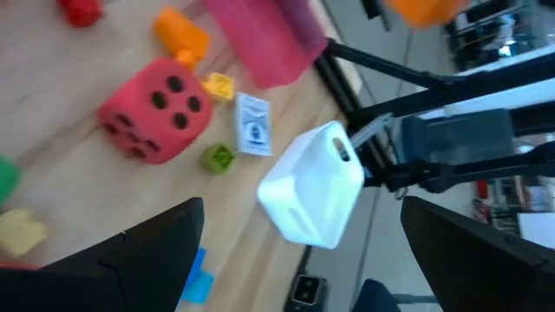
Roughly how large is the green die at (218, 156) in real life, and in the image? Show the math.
Actual size ≈ 4.0 cm
Edges: (209, 171), (226, 146)
Size in pixels = √((226 − 209)² + (171 − 146)²) = 30 px
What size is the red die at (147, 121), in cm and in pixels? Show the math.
Actual size ≈ 10.4 cm
Edges: (121, 147), (195, 77)
Size in pixels = √((195 − 121)² + (147 − 77)²) = 102 px
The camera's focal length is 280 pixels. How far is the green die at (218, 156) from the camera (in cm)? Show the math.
Distance = focal length × actual size ÷ size in pixels = 280 × 4.0 ÷ 30 = 37.3 cm
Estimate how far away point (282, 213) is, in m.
0.419
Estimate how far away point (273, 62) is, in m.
0.424
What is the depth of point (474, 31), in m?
4.751
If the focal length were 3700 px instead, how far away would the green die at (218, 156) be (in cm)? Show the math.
Distance = focal length × actual size ÷ size in pixels = 3700 × 4.0 ÷ 30 = 493.3 cm
